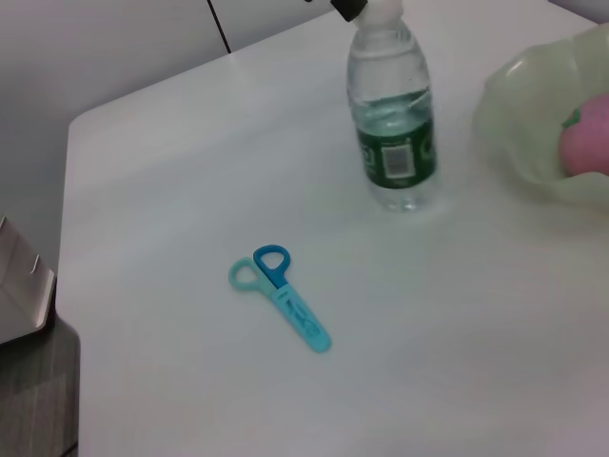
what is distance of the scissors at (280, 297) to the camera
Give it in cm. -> The scissors at (280, 297) appears at a camera distance of 42.7 cm.
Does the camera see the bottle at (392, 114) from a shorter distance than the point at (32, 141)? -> yes
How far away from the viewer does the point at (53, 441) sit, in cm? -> The estimated depth of the point at (53, 441) from the camera is 132.1 cm.
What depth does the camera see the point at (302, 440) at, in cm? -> The depth of the point at (302, 440) is 34.7 cm.
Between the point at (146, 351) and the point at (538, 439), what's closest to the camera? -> Measured from the camera, the closer of the point at (146, 351) and the point at (538, 439) is the point at (538, 439).
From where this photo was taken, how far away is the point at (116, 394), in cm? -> The distance between the lens and the point at (116, 394) is 41.2 cm.
